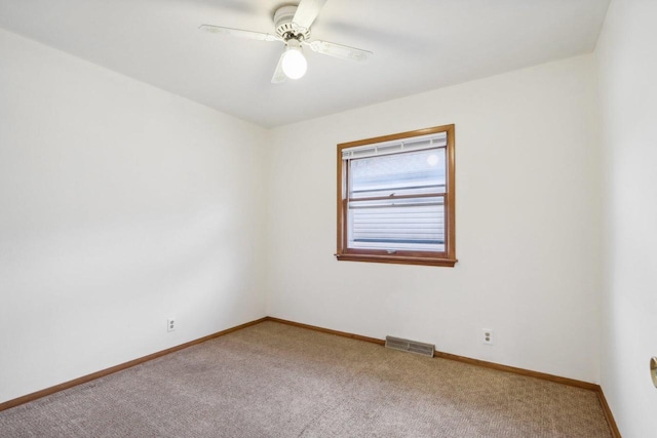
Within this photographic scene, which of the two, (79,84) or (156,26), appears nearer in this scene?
(156,26)

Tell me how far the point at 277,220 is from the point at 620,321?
3.30 meters

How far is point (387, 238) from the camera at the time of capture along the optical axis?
11.0 feet

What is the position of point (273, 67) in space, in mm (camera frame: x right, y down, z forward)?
(-448, -1238, 2553)

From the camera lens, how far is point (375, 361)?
2812 millimetres

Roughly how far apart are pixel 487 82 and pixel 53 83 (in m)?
3.46

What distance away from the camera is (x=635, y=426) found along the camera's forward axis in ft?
4.75

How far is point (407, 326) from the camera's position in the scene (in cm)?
309

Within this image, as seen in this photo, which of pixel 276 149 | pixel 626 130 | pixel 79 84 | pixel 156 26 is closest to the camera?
pixel 626 130

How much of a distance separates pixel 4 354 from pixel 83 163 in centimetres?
141

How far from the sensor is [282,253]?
4.00 meters

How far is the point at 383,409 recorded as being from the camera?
207 cm

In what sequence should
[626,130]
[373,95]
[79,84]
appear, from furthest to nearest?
[373,95] > [79,84] > [626,130]

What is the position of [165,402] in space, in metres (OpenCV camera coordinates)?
(-1.12, 1.26, 2.15)

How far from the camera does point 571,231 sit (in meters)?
2.38

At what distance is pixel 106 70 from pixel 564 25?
342 centimetres

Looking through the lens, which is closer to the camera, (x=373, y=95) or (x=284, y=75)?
(x=284, y=75)

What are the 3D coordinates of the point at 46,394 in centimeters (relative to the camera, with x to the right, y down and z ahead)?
(-200, 124, 222)

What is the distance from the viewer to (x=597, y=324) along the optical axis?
7.52 feet

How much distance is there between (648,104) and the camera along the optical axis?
130cm

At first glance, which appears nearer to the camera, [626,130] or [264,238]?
[626,130]

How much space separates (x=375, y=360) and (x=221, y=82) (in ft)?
9.45

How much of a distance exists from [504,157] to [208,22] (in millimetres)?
2463
